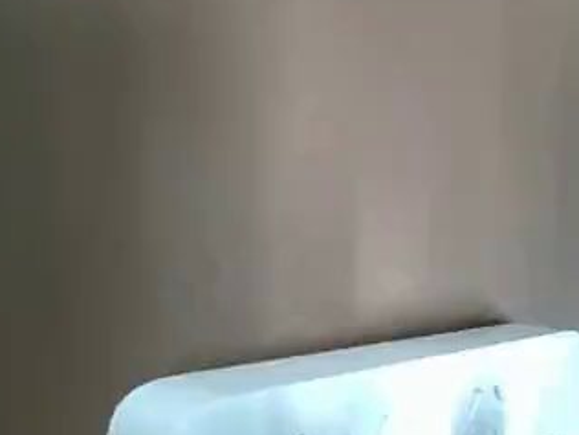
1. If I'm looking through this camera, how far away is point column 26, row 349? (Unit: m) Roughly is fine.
About 0.15 meters.
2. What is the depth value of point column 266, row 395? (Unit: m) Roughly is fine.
About 0.16 meters.
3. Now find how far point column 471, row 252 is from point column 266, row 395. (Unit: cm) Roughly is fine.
About 13 centimeters.
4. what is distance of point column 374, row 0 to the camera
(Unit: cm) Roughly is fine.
About 22 centimeters.
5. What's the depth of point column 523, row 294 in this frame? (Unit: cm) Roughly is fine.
About 28 centimeters.
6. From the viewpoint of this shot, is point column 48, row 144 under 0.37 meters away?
Yes.
